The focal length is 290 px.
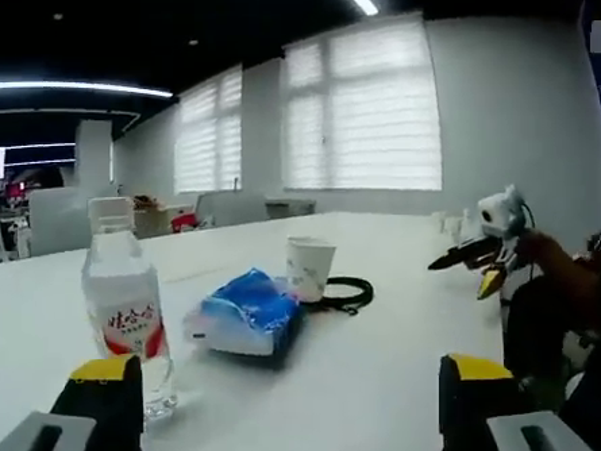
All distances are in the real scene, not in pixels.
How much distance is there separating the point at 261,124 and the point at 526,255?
10.818 feet

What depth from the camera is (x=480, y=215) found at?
16.63 inches

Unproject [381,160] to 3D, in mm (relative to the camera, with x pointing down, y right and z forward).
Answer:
(-609, 753, 2546)

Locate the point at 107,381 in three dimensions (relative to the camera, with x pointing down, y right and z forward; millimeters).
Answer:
(54, -67, 72)

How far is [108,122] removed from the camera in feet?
15.616

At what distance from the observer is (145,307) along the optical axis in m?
0.166

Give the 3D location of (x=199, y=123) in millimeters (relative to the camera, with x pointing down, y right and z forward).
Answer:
(-1550, -1541, 3978)

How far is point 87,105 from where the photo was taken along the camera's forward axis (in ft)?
12.594

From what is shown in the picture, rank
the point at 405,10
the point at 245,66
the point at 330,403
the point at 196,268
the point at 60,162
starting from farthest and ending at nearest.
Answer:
the point at 60,162
the point at 245,66
the point at 405,10
the point at 196,268
the point at 330,403

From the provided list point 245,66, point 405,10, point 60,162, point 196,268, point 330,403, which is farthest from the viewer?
point 60,162

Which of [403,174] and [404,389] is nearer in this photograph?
[404,389]

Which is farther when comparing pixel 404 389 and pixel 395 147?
pixel 395 147

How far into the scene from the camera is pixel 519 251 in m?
0.357

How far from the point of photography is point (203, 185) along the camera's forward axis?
4.042m

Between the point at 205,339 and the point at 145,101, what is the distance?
5636 mm

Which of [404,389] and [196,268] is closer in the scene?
[404,389]

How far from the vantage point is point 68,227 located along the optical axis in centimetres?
86.6

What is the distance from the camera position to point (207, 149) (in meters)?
3.914

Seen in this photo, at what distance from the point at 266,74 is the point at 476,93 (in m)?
2.389

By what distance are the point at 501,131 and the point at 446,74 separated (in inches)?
27.37

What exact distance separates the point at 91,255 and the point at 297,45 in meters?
3.443

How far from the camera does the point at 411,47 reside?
2.168m

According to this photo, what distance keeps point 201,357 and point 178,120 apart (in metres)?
4.850
